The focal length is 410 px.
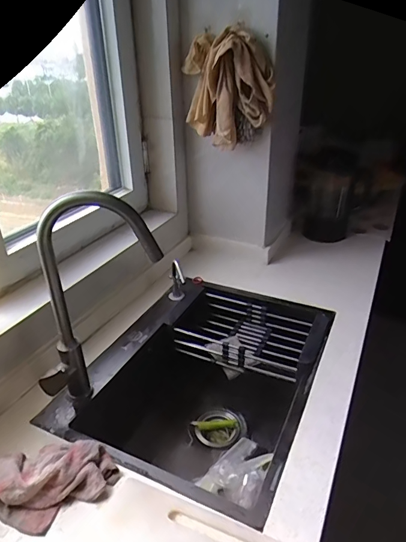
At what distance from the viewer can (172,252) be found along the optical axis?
1.520 meters

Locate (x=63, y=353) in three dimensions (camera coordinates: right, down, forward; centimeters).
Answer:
(-27.2, 15.9, 79.0)

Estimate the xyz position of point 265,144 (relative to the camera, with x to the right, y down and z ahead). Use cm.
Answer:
(19.3, -39.2, 125.9)

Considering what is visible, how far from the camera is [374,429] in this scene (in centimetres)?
164.3

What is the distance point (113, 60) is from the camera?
3.795 feet

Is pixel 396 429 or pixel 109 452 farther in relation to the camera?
pixel 396 429

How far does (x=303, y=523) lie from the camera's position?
2.011 feet

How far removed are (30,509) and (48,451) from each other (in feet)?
0.275

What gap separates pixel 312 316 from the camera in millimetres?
1132

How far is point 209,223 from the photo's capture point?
4.718 ft

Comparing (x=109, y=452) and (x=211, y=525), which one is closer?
(x=211, y=525)

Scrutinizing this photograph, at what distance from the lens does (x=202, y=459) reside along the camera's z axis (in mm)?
995

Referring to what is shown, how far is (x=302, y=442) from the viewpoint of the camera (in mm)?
747

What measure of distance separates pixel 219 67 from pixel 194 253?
2.153ft

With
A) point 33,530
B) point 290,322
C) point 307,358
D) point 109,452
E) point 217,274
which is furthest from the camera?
point 217,274

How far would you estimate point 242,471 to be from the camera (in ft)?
2.825

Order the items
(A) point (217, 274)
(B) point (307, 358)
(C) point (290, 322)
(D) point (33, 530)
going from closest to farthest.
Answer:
1. (D) point (33, 530)
2. (B) point (307, 358)
3. (C) point (290, 322)
4. (A) point (217, 274)

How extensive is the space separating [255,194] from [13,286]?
2.564 feet

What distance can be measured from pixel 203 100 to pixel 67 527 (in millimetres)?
1049

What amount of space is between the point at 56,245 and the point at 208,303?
466mm

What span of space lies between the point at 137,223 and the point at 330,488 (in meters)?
0.536

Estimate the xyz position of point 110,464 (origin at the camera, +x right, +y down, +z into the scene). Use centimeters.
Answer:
(-15.5, 32.6, 68.4)

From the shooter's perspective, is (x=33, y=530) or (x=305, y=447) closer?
(x=33, y=530)
